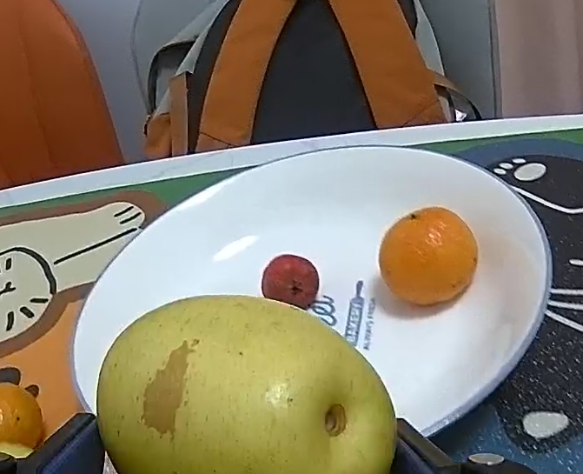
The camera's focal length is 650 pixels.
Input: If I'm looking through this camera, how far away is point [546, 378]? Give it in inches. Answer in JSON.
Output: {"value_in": 9.6}
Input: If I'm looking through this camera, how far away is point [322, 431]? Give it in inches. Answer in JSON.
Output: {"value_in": 4.4}
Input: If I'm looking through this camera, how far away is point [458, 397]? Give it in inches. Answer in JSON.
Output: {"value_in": 8.2}
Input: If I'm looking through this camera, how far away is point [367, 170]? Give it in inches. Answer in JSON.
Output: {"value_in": 13.4}
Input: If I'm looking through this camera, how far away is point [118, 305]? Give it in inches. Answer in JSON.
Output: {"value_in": 11.9}
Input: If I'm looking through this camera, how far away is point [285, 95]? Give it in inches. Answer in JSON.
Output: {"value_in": 26.8}
